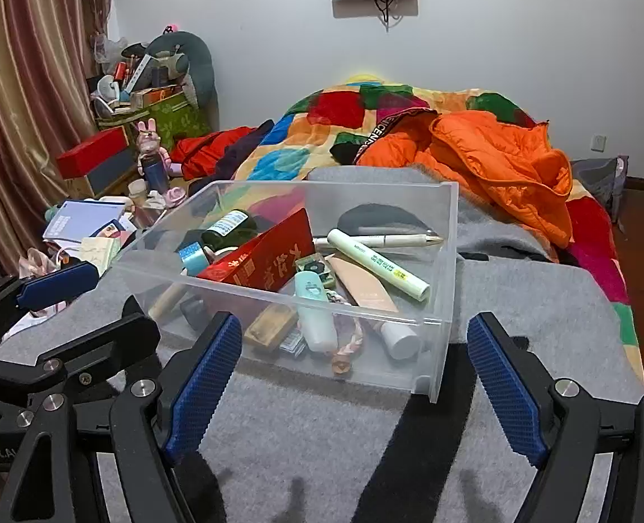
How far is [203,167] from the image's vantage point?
1.187 meters

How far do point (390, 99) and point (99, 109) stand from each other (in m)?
1.753

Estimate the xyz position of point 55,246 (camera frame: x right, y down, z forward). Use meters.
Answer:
(-0.759, -0.018, 0.764)

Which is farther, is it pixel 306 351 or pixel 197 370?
pixel 306 351

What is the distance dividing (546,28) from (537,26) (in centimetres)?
5.1

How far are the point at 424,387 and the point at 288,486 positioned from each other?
10.0cm

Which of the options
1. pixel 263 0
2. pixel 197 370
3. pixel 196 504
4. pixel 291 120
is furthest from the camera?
pixel 263 0

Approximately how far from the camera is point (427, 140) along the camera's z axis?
0.545 meters

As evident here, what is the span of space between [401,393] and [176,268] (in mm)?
235

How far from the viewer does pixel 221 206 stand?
370 mm

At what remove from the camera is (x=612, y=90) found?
3.726 feet

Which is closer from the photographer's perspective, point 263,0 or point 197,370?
point 197,370

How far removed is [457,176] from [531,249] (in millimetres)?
161

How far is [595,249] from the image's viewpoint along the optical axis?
503 mm

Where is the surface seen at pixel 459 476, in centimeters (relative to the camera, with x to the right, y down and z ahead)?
(7.2, 12.2, 15.3)

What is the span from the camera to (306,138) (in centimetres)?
79.9

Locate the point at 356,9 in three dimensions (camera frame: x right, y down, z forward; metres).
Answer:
(0.144, -1.204, 1.333)

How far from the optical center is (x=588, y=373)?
0.579 ft

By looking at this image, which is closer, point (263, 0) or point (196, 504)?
point (196, 504)

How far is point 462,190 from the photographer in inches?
17.93

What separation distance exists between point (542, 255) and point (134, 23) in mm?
2451

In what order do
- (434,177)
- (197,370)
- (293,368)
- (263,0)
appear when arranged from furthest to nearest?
(263,0), (434,177), (293,368), (197,370)

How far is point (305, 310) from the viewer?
18.0 cm
